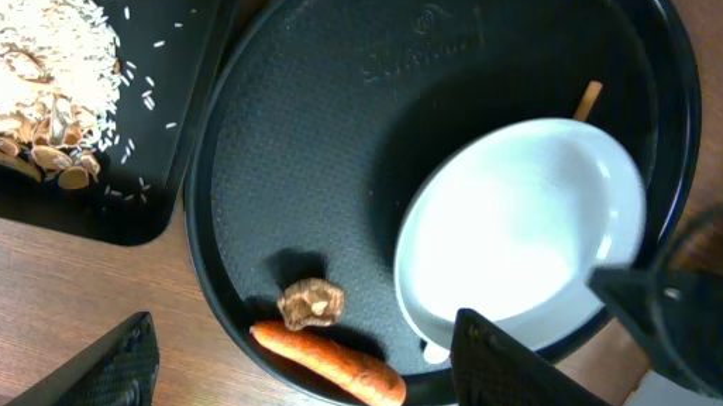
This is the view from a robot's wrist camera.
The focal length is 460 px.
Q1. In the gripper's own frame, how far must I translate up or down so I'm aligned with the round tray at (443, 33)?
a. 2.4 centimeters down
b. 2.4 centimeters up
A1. b

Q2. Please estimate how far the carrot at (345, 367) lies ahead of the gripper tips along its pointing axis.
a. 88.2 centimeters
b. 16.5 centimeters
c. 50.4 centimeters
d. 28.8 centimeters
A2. b

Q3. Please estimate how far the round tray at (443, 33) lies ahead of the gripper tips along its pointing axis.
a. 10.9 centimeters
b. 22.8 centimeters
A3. b

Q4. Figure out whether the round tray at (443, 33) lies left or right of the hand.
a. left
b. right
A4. b

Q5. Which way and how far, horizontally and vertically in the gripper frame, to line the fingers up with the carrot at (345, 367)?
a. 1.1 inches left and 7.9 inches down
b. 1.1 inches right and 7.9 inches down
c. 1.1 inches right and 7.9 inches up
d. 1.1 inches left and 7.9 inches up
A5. b

